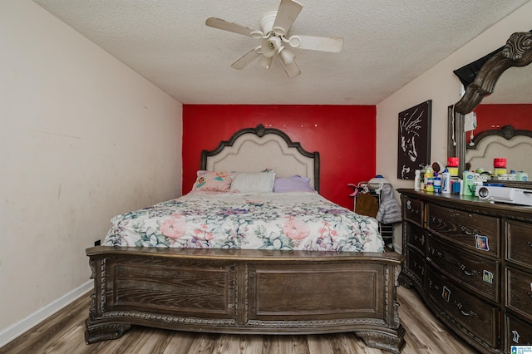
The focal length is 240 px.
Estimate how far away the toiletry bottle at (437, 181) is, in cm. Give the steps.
Edge pixels: (437, 173), (437, 193)
Actual size ≈ 18.0 cm
Size in pixels = 193 - 173 = 20 px
Depth = focal length * actual size / size in pixels = 240 * 18.0 / 20 = 216.0 cm
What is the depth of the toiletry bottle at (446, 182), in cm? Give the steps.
Edge pixels: (446, 168), (446, 193)
Actual size ≈ 21.8 cm
Size in pixels = 193 - 168 = 25 px
Depth = focal length * actual size / size in pixels = 240 * 21.8 / 25 = 209.3 cm
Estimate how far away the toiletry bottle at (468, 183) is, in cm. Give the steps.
Edge pixels: (469, 171), (467, 196)
Actual size ≈ 19.8 cm
Size in pixels = sqrt((469 - 467)^2 + (196 - 171)^2) = 25 px
Depth = focal length * actual size / size in pixels = 240 * 19.8 / 25 = 190.1 cm
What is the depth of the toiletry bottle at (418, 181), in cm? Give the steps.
Edge pixels: (418, 169), (417, 190)
Actual size ≈ 21.7 cm
Size in pixels = sqrt((418 - 417)^2 + (190 - 169)^2) = 21 px
Depth = focal length * actual size / size in pixels = 240 * 21.7 / 21 = 248.0 cm
